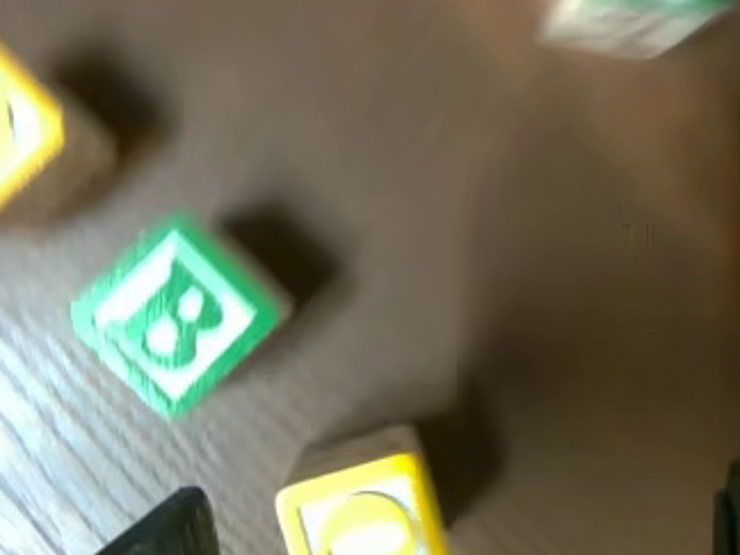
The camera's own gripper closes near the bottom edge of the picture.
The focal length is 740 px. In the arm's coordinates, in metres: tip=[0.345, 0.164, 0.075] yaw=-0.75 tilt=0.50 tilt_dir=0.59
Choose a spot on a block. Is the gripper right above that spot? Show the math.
Block: pixel (357, 510)
Spot straight below the gripper: (415, 461)
Error right in the image ≈ -0.012 m
Error up in the image ≈ -0.009 m
Image right, in the arm's axes = (cos(yaw), sin(yaw)) = (cos(-0.75), sin(-0.75)) = (0.732, -0.682)
Image up, in the arm's axes = (-sin(yaw), cos(yaw)) = (0.682, 0.732)
Move = error right × image right + error up × image up = -0.012 × (0.732, -0.682) + (-0.009) × (0.682, 0.732) = (-0.015, 0.002) m
Target = tip + move = (0.345, 0.164) + (-0.015, 0.002) = (0.330, 0.166) m
Distance to move = √((-0.015)² + 0.002²) = 0.015 m
Lined up (within 0.02 m)? 0.015 < 0.02, so yes
